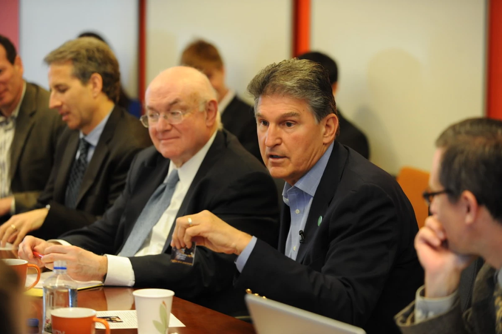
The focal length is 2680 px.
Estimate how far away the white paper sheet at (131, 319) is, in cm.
597.7
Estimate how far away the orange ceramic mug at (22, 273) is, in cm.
613.2
